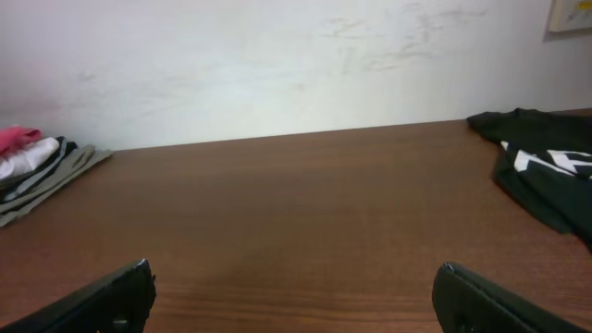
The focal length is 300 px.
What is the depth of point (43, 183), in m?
0.574
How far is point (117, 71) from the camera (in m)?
0.624
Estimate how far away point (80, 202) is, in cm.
52.7
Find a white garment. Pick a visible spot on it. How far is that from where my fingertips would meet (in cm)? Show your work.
Where the fingertips would meet: pixel (292, 275), depth ~ 9.5 cm
White garment: pixel (23, 161), depth ~ 55.5 cm
Ahead = object depth - fingertip depth = 55.5 - 9.5 = 46.0 cm
Right of the fingertips ~ -50.4 cm
Down from the fingertips ~ -4.2 cm
Total distance = sqrt(ahead**2 + right**2 + down**2) = sqrt(46.0**2 + (-50.4)**2 + (-4.2)**2) = 68.4 cm
